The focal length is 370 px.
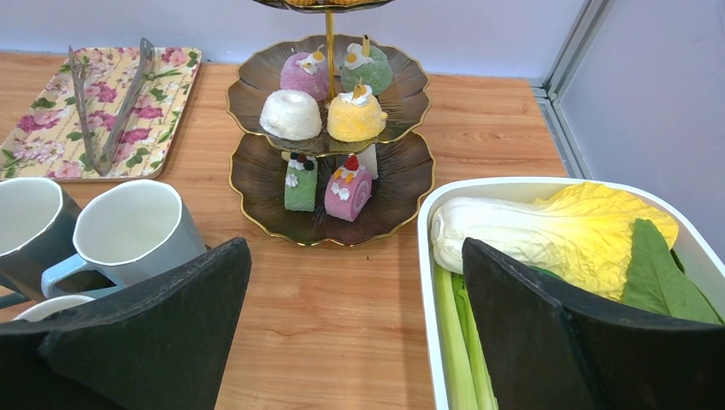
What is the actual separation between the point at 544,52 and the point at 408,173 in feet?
1.242

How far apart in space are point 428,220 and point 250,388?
22.3cm

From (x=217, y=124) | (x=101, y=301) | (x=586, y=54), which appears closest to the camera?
(x=101, y=301)

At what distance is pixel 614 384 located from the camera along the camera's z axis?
0.063 meters

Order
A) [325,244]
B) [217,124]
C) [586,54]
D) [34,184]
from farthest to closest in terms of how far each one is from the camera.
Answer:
1. [586,54]
2. [217,124]
3. [325,244]
4. [34,184]

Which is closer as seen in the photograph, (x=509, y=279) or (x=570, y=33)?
(x=509, y=279)

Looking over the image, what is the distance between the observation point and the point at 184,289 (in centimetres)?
9.5

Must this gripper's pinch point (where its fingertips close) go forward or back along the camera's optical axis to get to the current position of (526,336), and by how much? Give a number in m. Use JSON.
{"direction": "back", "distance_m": 0.054}

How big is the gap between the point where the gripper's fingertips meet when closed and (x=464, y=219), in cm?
20.8

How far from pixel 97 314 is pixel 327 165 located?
0.368m

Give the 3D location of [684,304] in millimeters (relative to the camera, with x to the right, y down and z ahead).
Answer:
(272, 85, 303)

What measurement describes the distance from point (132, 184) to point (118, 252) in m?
0.059

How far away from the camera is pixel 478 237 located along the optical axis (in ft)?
1.068

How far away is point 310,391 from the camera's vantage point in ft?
1.075

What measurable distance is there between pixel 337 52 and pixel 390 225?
19.6 cm

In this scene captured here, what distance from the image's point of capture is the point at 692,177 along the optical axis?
1.295ft

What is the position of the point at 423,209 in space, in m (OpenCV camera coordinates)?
(0.063, 0.006, 0.355)

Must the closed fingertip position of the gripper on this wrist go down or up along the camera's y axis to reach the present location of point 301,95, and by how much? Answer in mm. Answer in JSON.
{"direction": "up", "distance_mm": 118}

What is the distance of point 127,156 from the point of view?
486mm

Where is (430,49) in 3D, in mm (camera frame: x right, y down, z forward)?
(124, -265, 632)

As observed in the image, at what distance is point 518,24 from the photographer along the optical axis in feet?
1.942

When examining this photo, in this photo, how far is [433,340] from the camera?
0.915 ft

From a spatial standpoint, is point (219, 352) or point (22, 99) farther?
point (22, 99)

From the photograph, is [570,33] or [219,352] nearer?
[219,352]

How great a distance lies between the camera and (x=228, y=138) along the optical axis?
519 mm

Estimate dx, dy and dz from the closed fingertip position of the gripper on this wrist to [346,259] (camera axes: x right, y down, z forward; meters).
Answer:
(-0.008, 0.045, 0.261)

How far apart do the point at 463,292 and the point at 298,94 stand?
0.813 ft
